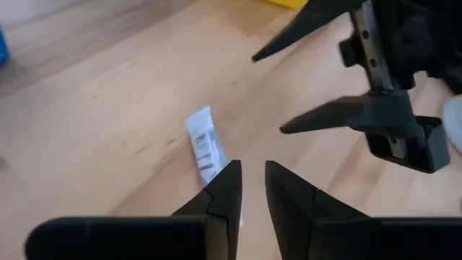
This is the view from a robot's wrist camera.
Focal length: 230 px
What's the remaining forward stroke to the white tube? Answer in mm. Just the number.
93
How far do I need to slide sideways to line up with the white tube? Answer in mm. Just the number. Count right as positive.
-36
